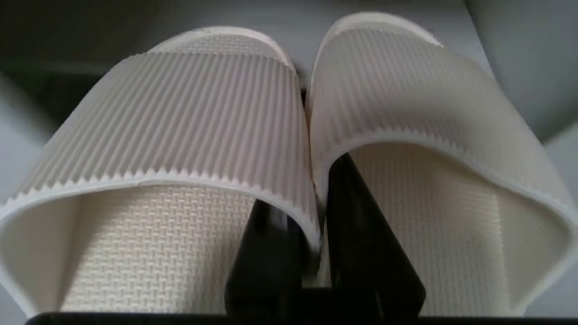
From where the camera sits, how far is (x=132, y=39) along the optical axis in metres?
0.248

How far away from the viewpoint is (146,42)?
0.819ft
